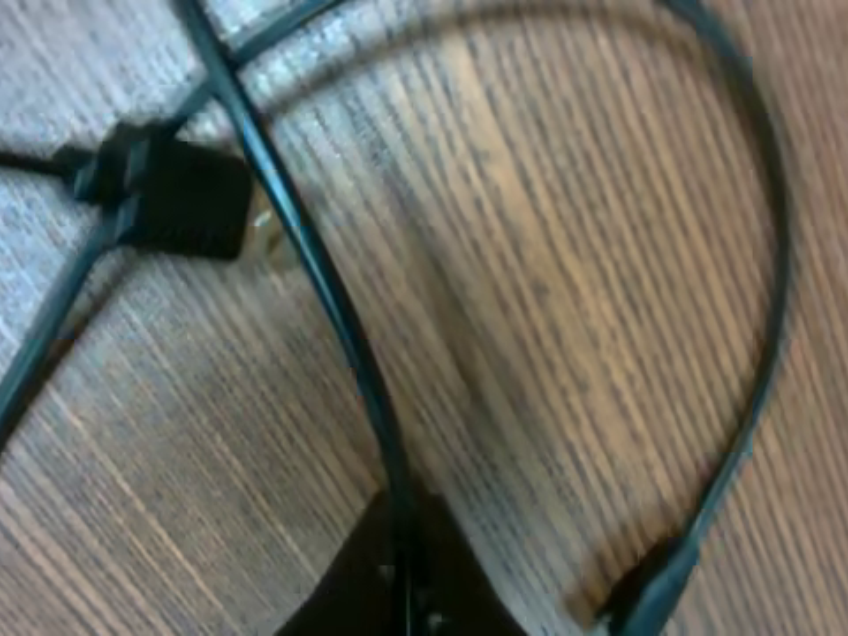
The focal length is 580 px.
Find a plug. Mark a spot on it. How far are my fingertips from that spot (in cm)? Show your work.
Where the fingertips would meet: at (408, 522), depth ~ 9.5 cm
Plug: at (638, 608), depth ~ 10.7 cm
Forward = object depth - fingertip depth = 10.7 - 9.5 = 1.2 cm
Right of the fingertips ~ 4.3 cm
Down from the fingertips ~ 2.1 cm
Straight-line distance = sqrt(forward**2 + right**2 + down**2) = sqrt(1.2**2 + 4.3**2 + 2.1**2) = 4.9 cm
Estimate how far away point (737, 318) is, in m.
0.10
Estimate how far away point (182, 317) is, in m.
0.09
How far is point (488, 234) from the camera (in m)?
0.10
